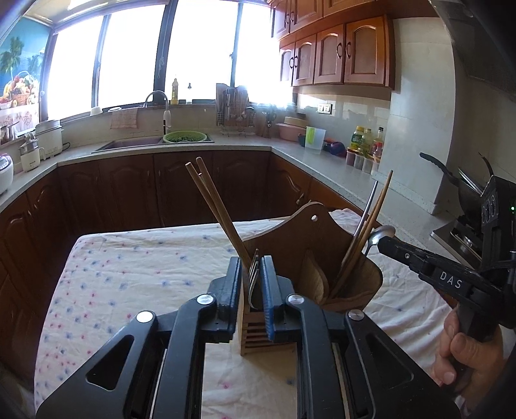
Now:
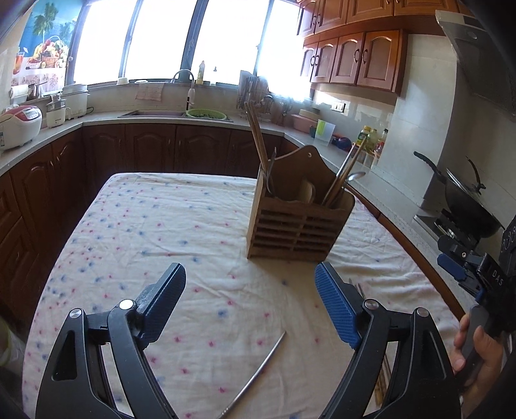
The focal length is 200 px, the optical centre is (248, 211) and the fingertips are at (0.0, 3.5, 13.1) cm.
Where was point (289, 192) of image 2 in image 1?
[289, 273]
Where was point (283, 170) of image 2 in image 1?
[279, 247]
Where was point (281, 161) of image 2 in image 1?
[274, 233]
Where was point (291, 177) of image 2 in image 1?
[290, 254]
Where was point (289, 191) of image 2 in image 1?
[289, 272]
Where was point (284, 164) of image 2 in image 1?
[280, 236]
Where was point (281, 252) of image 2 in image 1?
[283, 346]
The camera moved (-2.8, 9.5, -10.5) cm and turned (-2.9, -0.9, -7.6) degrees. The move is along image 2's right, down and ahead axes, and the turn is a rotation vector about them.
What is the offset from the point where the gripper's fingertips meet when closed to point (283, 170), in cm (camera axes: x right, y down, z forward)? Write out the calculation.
In image 1: (279, 247)
Lens distortion: small
With the camera's turn undone = (279, 247) rotated by (2.9, 0.9, 7.6) degrees = (278, 241)
Disparity in y = 241 − 170 = 71 px
Pixels from centre = 241 − 211 = 30 px
Depth = (focal length × move down − pixels from centre × move ahead) / disparity = (200 × 9.5 − 30 × (-10.5)) / 71 = (1900 − (-315)) / 71 = 2215 / 71 = 31.2 cm
Right of the camera ≈ 5.7 cm
Down from the camera ≈ -6.5 cm
From the fingertips = (right, down, depth) − fingertips = (5.7, -6.5, 31.2) − (0.0, 3.5, 13.1) = (5.7, -10.0, 18.1) cm
Would closing now pinch that exact spot? no
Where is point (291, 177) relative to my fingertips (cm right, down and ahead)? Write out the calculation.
In image 1: (290, 254)
Lens distortion: small
With the camera's turn undone = (290, 254) rotated by (2.9, 0.9, 7.6) degrees = (287, 249)
Disparity in y = 249 − 177 = 72 px
Pixels from centre = 249 − 211 = 38 px
Depth = (focal length × move down − pixels from centre × move ahead) / disparity = (200 × 9.5 − 38 × (-10.5)) / 72 = (1900 − (-399)) / 72 = 2299 / 72 = 31.9 cm
Right of the camera ≈ 7.0 cm
Down from the camera ≈ -5.5 cm
From the fingertips = (right, down, depth) − fingertips = (7.0, -5.5, 31.9) − (0.0, 3.5, 13.1) = (7.0, -9.0, 18.8) cm
Would closing now pinch that exact spot? no
